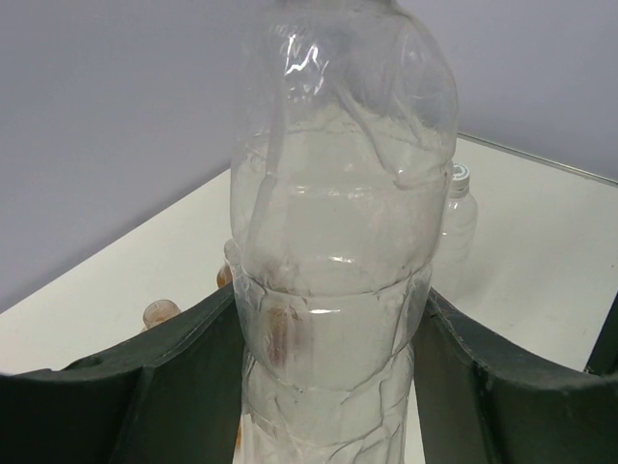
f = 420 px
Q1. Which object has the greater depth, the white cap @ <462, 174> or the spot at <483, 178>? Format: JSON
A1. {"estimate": "spot at <483, 178>"}

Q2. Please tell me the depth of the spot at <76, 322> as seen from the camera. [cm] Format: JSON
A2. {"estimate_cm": 62.7}

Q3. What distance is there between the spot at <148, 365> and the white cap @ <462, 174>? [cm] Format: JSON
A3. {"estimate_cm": 41.7}

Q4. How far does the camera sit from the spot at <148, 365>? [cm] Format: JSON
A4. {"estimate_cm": 7.4}

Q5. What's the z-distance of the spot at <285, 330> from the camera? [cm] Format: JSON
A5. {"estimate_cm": 9.0}

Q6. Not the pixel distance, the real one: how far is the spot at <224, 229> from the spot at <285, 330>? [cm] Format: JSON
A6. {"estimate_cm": 66.0}

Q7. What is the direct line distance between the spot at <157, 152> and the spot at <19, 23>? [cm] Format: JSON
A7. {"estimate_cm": 25.6}

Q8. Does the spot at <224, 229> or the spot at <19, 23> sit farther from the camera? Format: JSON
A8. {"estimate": "spot at <224, 229>"}

